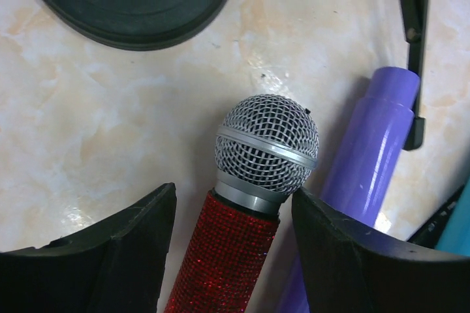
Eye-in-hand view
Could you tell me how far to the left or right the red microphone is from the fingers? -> right 0.015 m
